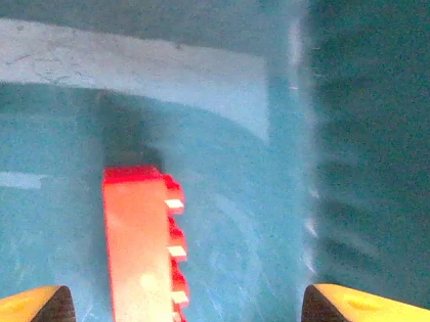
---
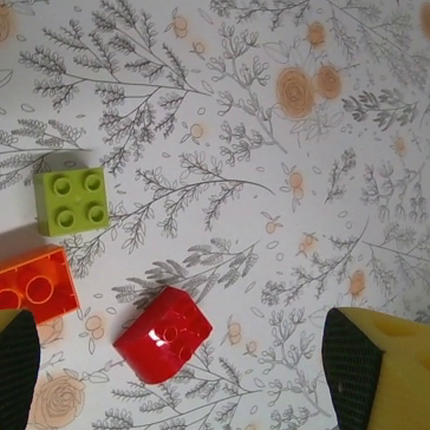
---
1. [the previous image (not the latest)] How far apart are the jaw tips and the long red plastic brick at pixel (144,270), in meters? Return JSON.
{"result_m": 0.031}
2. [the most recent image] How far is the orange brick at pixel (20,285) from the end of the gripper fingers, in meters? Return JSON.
{"result_m": 0.140}
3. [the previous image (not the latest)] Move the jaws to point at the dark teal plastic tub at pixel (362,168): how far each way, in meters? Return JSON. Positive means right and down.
{"right_m": 0.060, "down_m": -0.009}
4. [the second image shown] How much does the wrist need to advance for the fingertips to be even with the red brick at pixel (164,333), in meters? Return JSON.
{"result_m": 0.115}
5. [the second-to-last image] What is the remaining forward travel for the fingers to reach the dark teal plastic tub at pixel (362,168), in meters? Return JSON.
{"result_m": 0.052}
